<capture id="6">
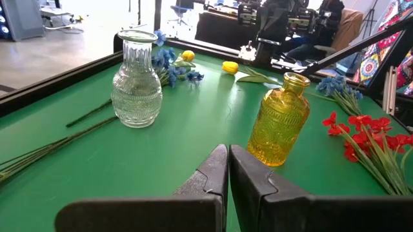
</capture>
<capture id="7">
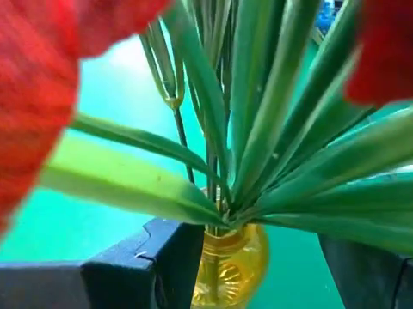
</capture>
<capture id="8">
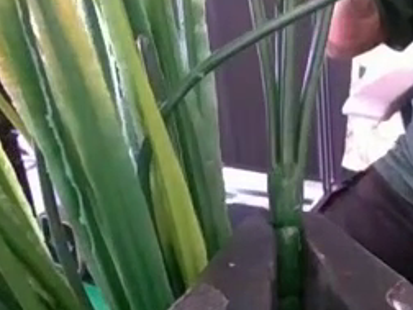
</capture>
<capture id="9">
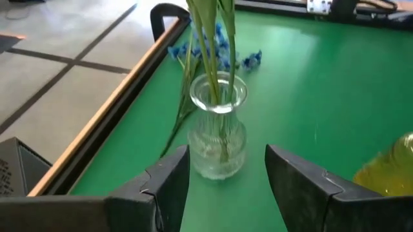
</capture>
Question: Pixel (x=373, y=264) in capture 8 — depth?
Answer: ~7.8 centimetres

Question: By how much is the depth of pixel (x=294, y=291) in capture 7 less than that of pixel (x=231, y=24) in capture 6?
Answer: 151.1 centimetres

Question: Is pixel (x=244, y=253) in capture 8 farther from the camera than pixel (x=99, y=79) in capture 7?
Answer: No

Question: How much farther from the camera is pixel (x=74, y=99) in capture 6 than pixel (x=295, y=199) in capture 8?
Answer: 24.9 centimetres

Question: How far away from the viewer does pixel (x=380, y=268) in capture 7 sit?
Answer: ~6.1 centimetres

